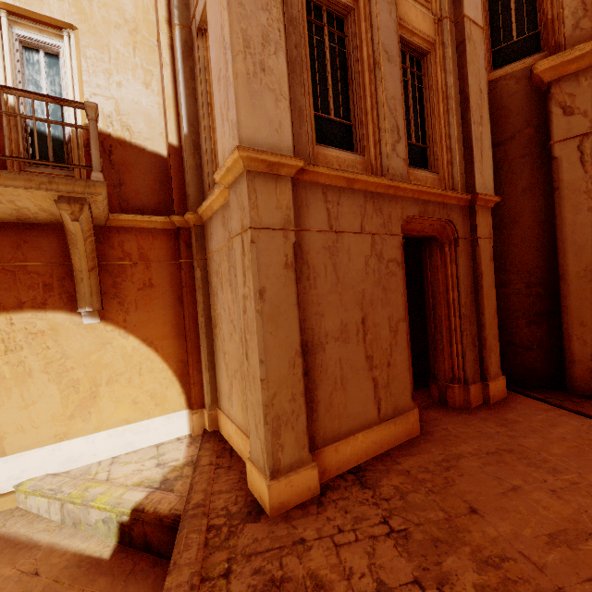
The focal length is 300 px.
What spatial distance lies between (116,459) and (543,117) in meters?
12.0

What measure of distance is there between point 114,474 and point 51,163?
16.3 feet

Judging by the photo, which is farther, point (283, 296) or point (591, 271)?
point (591, 271)

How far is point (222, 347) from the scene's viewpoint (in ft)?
19.0

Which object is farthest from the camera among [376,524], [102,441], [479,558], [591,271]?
[591,271]

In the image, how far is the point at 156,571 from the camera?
3.91 meters

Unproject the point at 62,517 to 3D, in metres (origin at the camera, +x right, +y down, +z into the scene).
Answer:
(-3.70, 3.51, 4.68)

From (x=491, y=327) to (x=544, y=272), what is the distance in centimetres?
214

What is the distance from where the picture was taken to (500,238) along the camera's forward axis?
25.2ft

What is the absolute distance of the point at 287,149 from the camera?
3.98 meters

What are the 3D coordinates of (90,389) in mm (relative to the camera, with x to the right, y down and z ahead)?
(-3884, 1772, 5586)

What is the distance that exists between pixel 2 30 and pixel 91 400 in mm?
6810

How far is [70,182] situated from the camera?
12.9 feet

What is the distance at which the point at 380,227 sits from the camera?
5.19 metres

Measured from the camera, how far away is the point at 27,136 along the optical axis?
18.2 feet

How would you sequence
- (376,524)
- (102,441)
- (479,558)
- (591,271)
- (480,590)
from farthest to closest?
(591,271) → (102,441) → (376,524) → (479,558) → (480,590)

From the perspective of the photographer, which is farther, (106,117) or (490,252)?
(490,252)

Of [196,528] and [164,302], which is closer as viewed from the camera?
[196,528]

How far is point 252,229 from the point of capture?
12.3ft

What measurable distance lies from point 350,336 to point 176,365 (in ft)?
12.8

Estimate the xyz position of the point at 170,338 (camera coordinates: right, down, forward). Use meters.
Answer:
(-2.68, 0.90, 6.34)

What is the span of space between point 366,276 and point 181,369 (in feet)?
14.4

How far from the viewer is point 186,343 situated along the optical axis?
21.1ft
